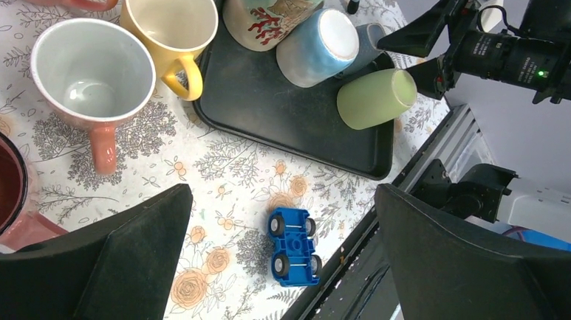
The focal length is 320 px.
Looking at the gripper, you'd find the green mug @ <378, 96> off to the right in this shot.
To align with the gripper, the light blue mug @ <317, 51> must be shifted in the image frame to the left.
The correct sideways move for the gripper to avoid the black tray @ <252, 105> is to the right.
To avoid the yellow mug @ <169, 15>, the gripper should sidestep right.
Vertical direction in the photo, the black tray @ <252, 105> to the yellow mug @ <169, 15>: up.
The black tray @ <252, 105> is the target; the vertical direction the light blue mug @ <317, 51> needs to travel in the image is down.
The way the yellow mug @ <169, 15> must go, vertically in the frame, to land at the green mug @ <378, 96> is down.
